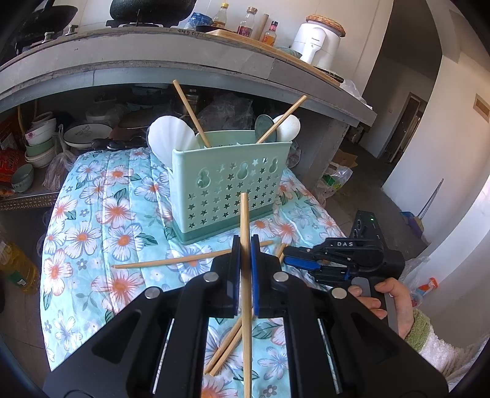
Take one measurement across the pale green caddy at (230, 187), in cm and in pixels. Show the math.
Physical span ≈ 15.4 cm
Edge pixels: (229, 132), (232, 228)
Span in pixels = sqrt((232 - 229)^2 + (228 - 132)^2) = 96 px
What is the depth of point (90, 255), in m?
0.180
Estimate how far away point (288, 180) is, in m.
0.472
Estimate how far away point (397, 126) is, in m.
3.389
